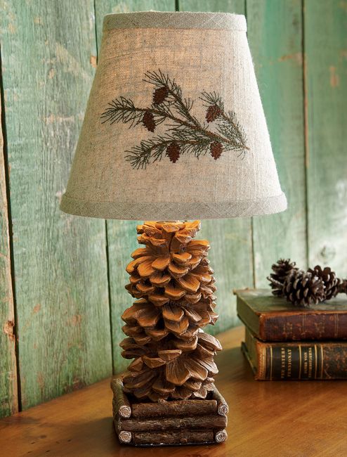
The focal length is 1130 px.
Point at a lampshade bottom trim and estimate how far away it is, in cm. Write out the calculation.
Position in the image: (174, 209)
Edge pixels: (62, 209), (286, 207)
Apparent size = √((286 − 62)² + (209 − 207)²) = 224 px
True size ≈ 19.7 cm
Distance from the camera = focal length × true size / apparent size = 1130 × 19.7 / 224 = 99.4 cm
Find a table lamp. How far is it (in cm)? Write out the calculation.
Position in the image: (162, 180)
Edge pixels: (166, 443), (176, 15)
Apparent size = √((176 − 166)² + (443 − 15)²) = 428 px
True size ≈ 38.5 cm
Distance from the camera = focal length × true size / apparent size = 1130 × 38.5 / 428 = 101.6 cm
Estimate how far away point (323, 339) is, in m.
1.241
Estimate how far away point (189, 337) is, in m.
1.066
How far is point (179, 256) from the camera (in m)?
1.064
